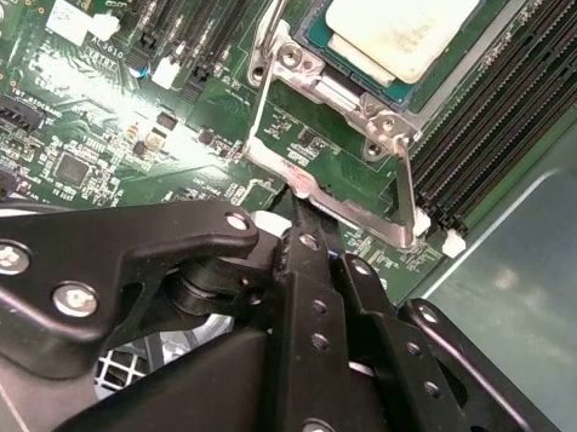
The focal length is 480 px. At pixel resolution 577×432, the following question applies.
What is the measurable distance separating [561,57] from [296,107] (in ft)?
0.336

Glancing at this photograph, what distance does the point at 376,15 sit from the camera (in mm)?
168

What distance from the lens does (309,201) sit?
6.20 inches

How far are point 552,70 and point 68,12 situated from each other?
0.181 m

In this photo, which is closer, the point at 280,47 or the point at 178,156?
the point at 280,47

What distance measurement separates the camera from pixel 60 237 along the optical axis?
3.07 inches

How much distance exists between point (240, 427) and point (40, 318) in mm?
31

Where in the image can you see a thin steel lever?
(409, 197)

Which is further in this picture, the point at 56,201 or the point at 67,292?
the point at 56,201

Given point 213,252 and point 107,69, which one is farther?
point 107,69

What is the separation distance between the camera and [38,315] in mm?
62

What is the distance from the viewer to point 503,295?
192 mm

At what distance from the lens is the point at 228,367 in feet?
0.246

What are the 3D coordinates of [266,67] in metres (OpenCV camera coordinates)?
(-0.008, -0.055, 0.179)

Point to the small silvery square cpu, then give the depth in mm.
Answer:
[400,4], 168 mm

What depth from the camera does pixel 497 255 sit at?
0.205 m

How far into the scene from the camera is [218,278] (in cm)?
11.0

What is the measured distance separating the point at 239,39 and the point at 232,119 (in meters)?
0.030

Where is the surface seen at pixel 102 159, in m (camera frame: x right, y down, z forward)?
(-0.076, -0.023, 0.194)
